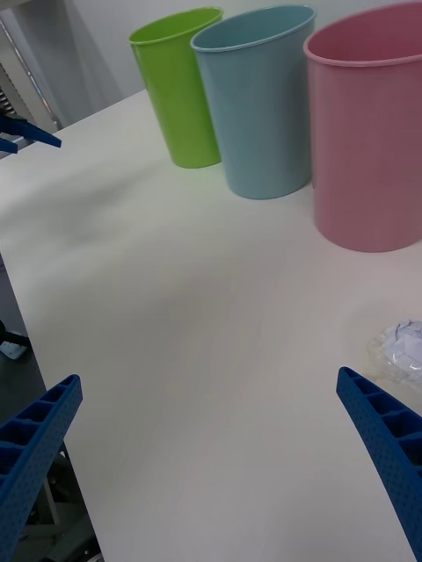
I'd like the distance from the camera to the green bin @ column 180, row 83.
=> 0.553 m
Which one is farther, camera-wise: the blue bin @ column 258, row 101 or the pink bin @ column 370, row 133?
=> the blue bin
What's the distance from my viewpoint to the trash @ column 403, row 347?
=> 0.268 m
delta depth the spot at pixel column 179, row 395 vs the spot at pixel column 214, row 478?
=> 0.060 m
